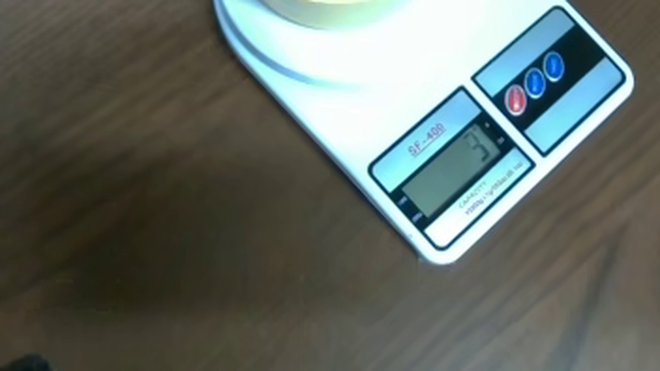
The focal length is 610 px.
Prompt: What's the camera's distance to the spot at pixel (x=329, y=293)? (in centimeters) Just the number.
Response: 30.1

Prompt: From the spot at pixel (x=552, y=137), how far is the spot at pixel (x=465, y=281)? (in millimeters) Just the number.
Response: 86

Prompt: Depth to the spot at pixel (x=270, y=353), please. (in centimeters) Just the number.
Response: 29.4

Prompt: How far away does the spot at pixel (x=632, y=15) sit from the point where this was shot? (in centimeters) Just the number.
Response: 34.1

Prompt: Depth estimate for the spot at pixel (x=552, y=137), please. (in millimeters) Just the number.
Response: 304

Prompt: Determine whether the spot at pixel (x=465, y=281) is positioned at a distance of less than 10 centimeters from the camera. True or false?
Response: False.

